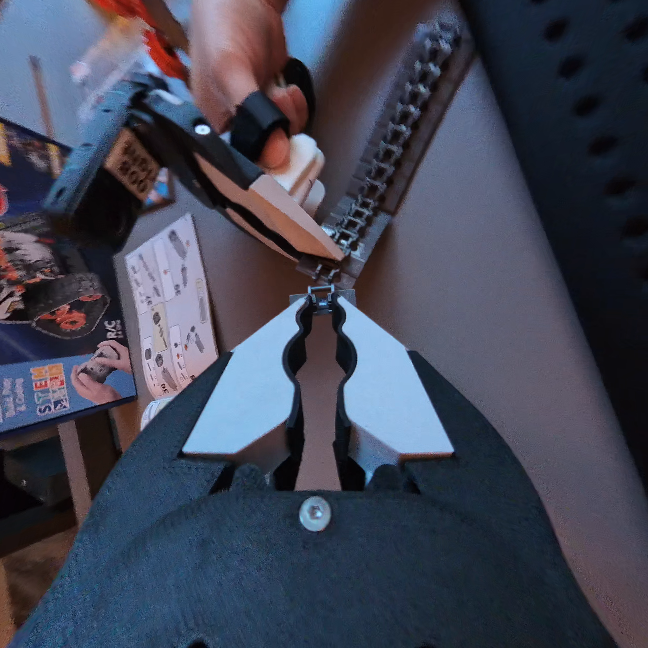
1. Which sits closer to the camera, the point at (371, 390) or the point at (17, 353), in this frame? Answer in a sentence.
I'd say the point at (371, 390).
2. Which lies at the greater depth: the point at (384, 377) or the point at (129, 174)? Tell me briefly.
The point at (129, 174).
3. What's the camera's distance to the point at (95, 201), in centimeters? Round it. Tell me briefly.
Maybe 17 cm.
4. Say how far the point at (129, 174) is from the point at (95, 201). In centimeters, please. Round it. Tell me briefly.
Roughly 3 cm.
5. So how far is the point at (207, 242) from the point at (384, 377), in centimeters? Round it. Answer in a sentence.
That's roughly 25 cm.
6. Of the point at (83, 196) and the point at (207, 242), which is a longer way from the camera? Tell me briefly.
The point at (207, 242), by depth.
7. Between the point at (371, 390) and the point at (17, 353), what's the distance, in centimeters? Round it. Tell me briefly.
Close to 35 cm.
